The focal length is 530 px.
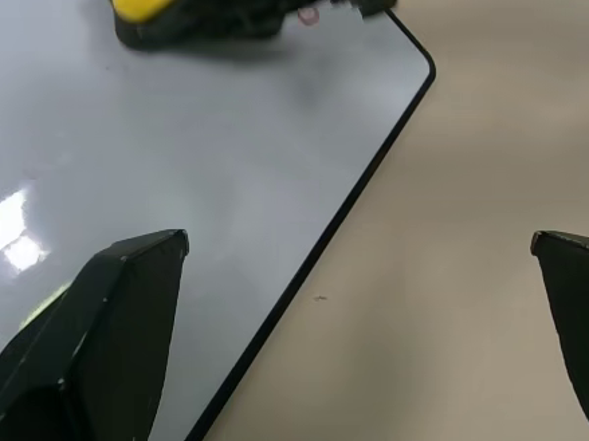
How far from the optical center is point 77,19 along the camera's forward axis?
0.609ft

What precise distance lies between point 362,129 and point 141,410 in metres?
0.19

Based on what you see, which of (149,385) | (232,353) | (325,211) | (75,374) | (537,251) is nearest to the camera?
(75,374)

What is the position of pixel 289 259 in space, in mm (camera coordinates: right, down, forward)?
(-2, 15, 201)

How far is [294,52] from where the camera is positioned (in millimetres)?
236

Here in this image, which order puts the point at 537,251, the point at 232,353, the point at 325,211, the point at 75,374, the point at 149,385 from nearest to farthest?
the point at 75,374 → the point at 149,385 → the point at 537,251 → the point at 232,353 → the point at 325,211

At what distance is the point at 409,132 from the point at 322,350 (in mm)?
130

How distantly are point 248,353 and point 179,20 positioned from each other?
11.8 cm

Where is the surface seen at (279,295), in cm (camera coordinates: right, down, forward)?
(-0.5, 2.7, 19.4)

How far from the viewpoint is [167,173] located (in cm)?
18.5

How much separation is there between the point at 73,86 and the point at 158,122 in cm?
3.0

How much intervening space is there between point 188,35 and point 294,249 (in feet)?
0.30

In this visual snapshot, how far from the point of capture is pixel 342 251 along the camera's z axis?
0.22 metres

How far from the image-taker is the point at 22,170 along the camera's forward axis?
159 mm

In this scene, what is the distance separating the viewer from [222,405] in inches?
6.73

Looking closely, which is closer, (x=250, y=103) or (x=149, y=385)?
(x=149, y=385)

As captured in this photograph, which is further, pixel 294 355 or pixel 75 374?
pixel 294 355

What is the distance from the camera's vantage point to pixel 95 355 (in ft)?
0.21

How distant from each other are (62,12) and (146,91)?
0.126ft

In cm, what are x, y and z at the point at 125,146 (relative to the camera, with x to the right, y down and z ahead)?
(-5.7, -2.5, 18.0)

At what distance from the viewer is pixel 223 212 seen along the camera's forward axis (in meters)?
0.19

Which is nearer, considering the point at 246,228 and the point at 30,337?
the point at 30,337

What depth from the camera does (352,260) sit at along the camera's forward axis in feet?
0.71
